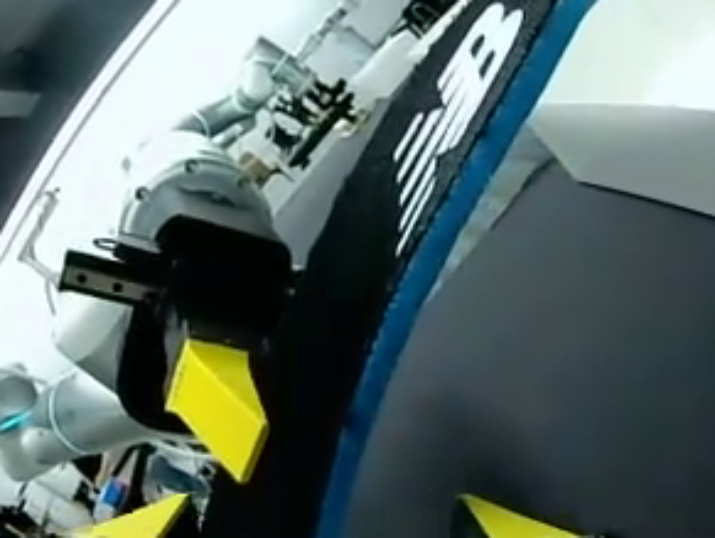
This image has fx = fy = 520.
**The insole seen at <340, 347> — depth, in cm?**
10 cm

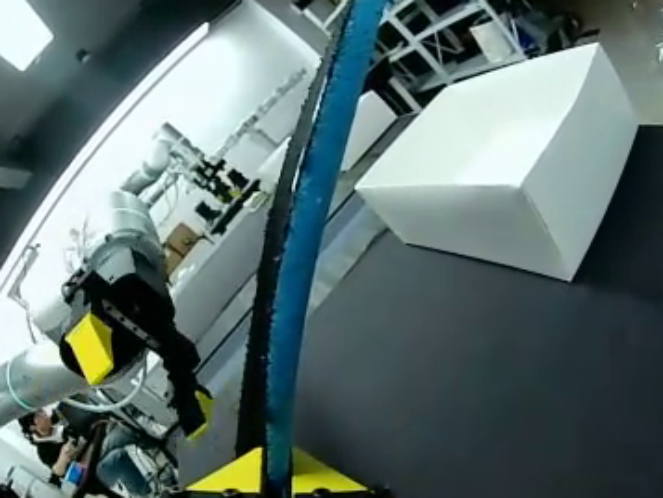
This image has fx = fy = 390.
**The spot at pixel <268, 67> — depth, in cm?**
443 cm

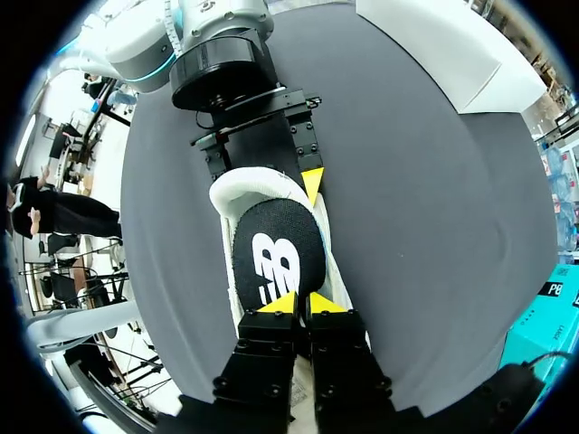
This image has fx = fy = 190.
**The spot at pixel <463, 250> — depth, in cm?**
18 cm

